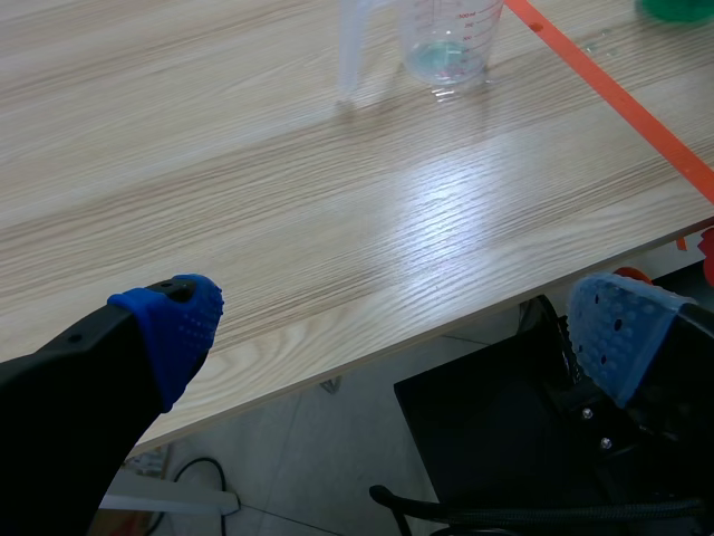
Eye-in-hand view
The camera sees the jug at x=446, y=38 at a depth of 31.9 cm.
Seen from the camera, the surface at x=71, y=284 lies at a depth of 30.3 cm.
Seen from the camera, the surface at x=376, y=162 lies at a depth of 32.6 cm.
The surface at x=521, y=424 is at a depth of 43.3 cm.
